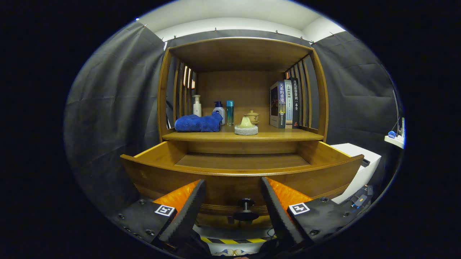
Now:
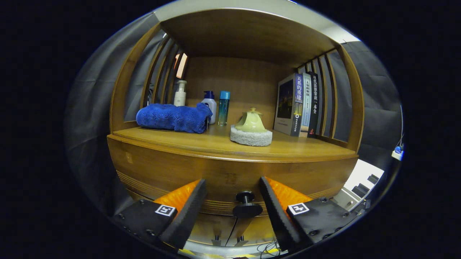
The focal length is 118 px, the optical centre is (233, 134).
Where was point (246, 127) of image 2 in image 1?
[242, 125]
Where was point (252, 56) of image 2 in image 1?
[246, 68]
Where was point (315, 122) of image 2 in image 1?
[297, 116]
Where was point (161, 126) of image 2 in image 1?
[192, 129]
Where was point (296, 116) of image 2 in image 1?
[281, 113]
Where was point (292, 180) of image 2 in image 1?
[270, 152]
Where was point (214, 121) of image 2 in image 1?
[224, 123]
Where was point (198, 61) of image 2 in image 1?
[205, 76]
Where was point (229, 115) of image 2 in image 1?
[235, 117]
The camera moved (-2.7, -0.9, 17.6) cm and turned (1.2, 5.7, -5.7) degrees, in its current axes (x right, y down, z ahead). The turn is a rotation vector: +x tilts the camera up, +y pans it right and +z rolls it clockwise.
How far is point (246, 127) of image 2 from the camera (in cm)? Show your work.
Same point in image 1: (242, 125)
Lens distortion: small
Without the rotation = (242, 125) rotated by (-1.2, -5.7, 5.7) degrees = (231, 128)
Parallax in x = 231 - 246 = -15 px
Pixels from centre = 231 - 233 = -2 px
Depth = (focal length * move right - pixels from centre * move ahead) / parallax = (118 * (-2.7) - (-2) * 17.6) / (-15) = (-318.6 - (-35.2)) / (-15) = -283.4 / (-15) = 18.9 cm
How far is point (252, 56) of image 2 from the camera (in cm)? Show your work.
Same point in image 1: (246, 68)
Lens distortion: too large to triangulate
Depth ≈ 43.2 cm
